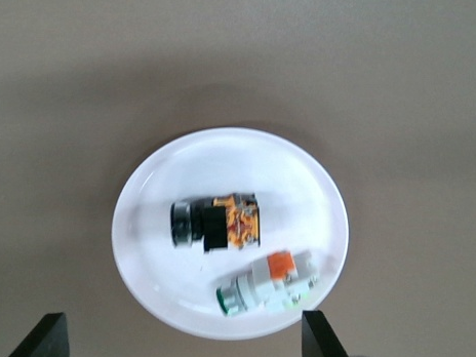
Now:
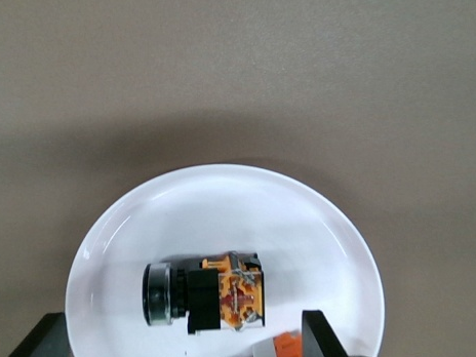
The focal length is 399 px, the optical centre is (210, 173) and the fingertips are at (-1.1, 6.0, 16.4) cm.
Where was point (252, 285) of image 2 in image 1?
[251, 217]
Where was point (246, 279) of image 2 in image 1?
[246, 213]
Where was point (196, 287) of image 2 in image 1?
[209, 219]
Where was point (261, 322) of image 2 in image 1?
[257, 244]
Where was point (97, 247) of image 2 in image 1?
[133, 192]
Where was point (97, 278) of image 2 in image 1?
[134, 214]
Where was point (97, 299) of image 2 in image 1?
[135, 229]
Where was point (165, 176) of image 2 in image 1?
[184, 138]
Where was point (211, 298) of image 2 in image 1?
[221, 227]
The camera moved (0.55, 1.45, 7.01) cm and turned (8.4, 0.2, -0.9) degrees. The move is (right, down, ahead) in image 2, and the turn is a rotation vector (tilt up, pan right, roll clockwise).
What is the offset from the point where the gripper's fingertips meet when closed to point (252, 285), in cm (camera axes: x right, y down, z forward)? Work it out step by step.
In image 1: (251, 217)
Lens distortion: small
Corrected for the turn = (251, 217) rotated by (-8.4, -0.2, 0.9) degrees = (250, 278)
Parallax in y = 278 - 285 = -7 px, too small to triangulate
Depth ≈ 21.5 cm
Right of the camera = (x - centre x) × depth / focal length = (252 - 210) × 21.5 / 399 = 2.3 cm
Down from the camera = (y - centre y) × depth / focal length = (285 - 173) × 21.5 / 399 = 6.0 cm
Offset = (right, down, depth) - fingertips = (2.3, 6.0, 21.5) - (-1.1, 6.0, 16.4) = (3.4, 0.0, 5.1) cm
Between the fingers? no
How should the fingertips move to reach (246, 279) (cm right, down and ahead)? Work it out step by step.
In image 1: (246, 213)
Lens distortion: small
Corrected for the turn = (246, 213) rotated by (-8.4, -0.2, 0.9) degrees = (244, 274)
Parallax in y = 274 - 279 = -5 px, too small to triangulate
Depth ≈ 21.4 cm
Right of the camera = (x - centre x) × depth / focal length = (246 - 210) × 21.4 / 399 = 1.9 cm
Down from the camera = (y - centre y) × depth / focal length = (279 - 173) × 21.4 / 399 = 5.7 cm
Offset = (right, down, depth) - fingertips = (1.9, 5.7, 21.4) - (-1.1, 6.0, 16.4) = (3.0, -0.3, 5.0) cm
Between the fingers? no
